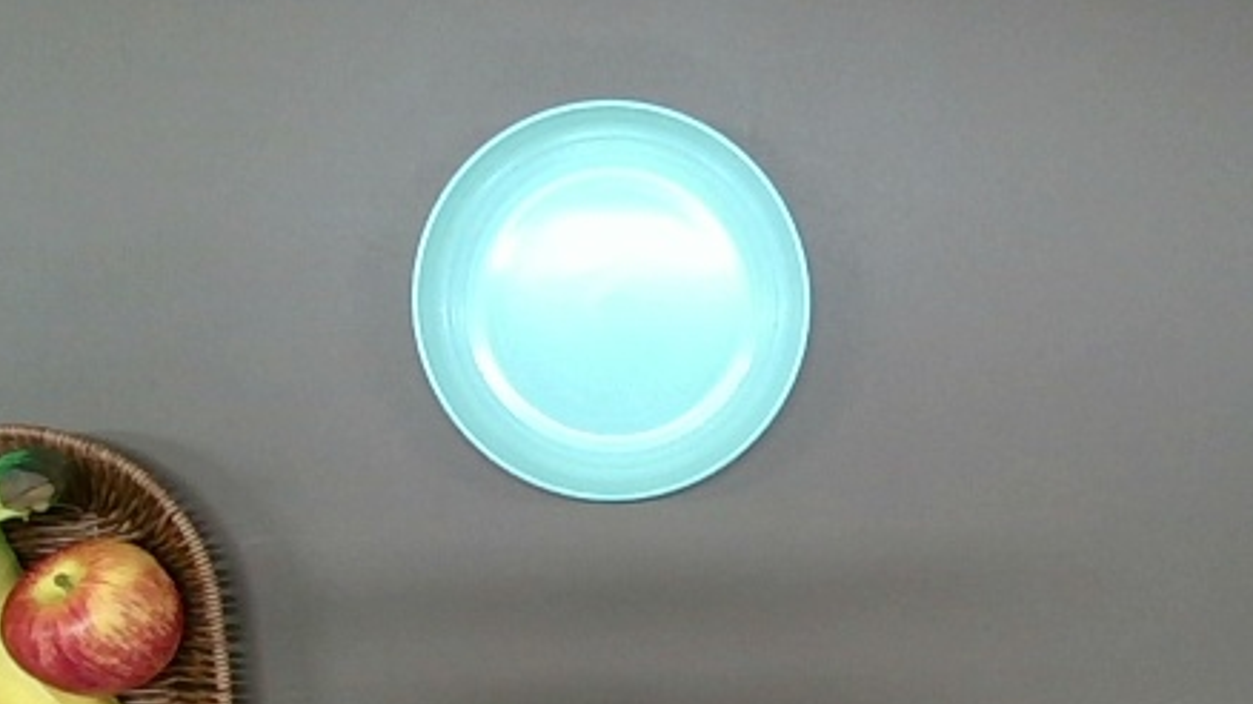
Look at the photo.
From the wrist camera view, can you tell which is longer in reality, the pale mint plate at (x=610, y=293) or the red apple? Answer: pale mint plate
Relative to the pale mint plate at (x=610, y=293), is the red apple on the left or the right in the image? Answer: left
Which is it in the photo: is the pale mint plate at (x=610, y=293) up or down from the red apple? Answer: up
